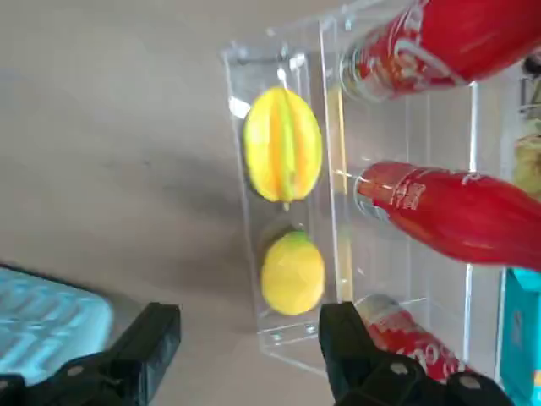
Guess how far the bigger ribbed yellow fruit at (283, 146) is from the lens. Use cm. Digits only. 27.7
Guess how far the point at (181, 30) is from the lens. Use cm. Digits only. 30.3
Guess how far the small yellow fruit at (292, 273) is from the lens. Use cm. Digits only. 31.5
Guess how far the point at (353, 352) is from the lens. Use cm. Digits only. 10.1
